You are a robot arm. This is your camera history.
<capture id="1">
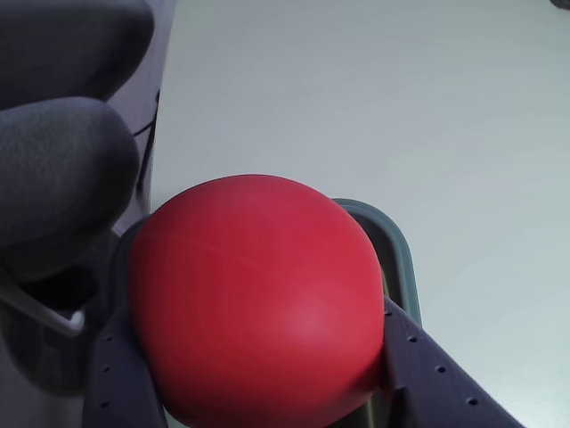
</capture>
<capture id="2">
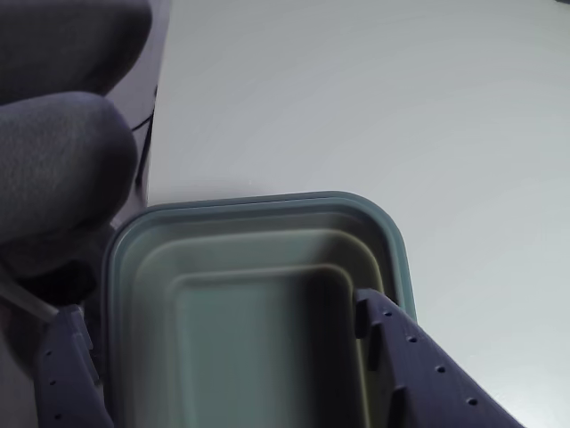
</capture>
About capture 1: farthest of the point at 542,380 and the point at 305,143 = The point at 305,143
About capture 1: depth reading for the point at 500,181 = 30 cm
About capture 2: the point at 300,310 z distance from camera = 24 cm
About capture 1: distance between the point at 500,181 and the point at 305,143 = 13 cm
